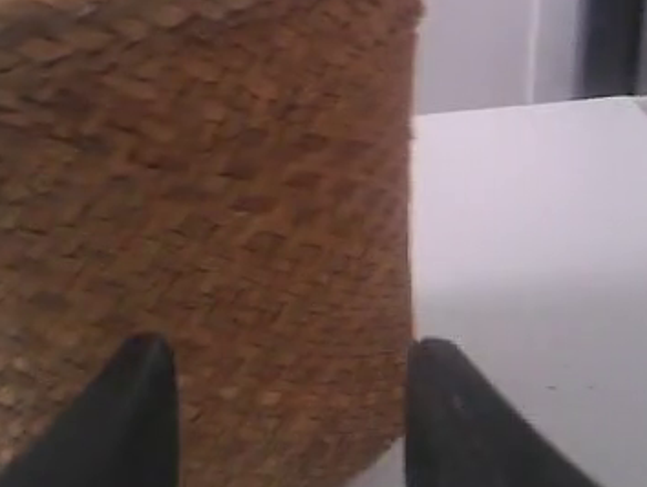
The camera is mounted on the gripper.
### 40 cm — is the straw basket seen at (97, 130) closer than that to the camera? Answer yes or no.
Yes

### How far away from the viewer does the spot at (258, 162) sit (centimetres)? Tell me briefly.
23.6 cm.

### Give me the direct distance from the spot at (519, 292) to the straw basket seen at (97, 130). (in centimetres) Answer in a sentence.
They're about 33.2 cm apart.

